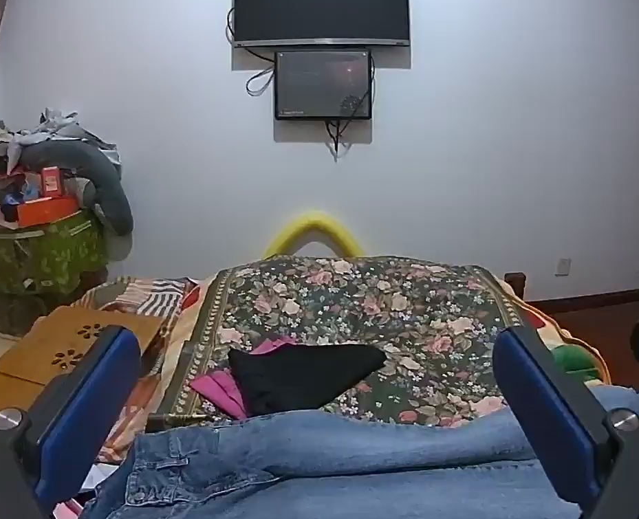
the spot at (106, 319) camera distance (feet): 3.2
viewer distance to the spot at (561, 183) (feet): 5.9
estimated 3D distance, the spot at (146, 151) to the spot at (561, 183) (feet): 6.5
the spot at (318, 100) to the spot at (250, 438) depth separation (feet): 3.5
